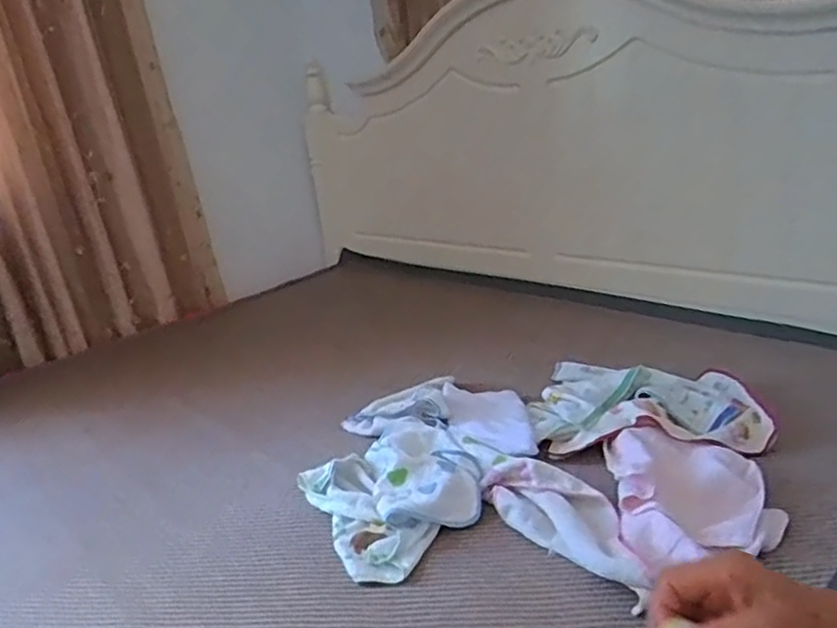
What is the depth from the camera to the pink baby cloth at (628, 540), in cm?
88.7
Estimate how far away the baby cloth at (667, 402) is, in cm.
113.2
